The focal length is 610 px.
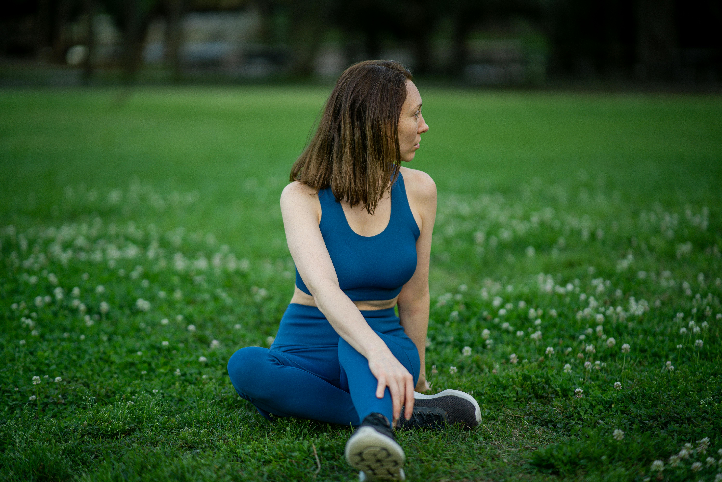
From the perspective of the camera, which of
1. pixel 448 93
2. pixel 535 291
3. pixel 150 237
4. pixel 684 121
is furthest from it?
pixel 448 93

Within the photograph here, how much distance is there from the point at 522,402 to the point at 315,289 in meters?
1.49

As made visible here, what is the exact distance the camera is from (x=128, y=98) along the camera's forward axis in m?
28.0

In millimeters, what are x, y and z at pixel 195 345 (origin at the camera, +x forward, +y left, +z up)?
(4484, 1213, -761)

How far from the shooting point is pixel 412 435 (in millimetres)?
3131

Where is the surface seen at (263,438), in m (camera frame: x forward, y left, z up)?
(3.20, 0.51, -1.03)

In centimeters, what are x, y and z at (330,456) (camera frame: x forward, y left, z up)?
(299, 15, -105)

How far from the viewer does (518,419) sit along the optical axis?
3396 mm

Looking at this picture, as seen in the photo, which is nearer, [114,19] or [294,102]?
[294,102]

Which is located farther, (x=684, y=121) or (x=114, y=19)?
(x=114, y=19)

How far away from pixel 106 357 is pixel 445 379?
7.66 feet

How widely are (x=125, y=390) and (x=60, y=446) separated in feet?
2.22

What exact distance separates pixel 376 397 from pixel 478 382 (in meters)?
1.37

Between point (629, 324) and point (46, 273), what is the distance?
5120 mm

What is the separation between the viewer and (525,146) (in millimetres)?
15242

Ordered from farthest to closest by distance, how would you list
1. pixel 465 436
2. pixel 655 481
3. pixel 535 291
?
pixel 535 291 → pixel 465 436 → pixel 655 481

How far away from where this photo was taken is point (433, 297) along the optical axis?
5.52 metres

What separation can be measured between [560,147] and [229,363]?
1327 cm

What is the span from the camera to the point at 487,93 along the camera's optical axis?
34781mm

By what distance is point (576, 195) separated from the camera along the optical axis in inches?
369

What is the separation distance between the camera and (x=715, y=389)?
11.4 feet

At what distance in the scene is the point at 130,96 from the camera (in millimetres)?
29656

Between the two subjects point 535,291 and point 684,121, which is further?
point 684,121
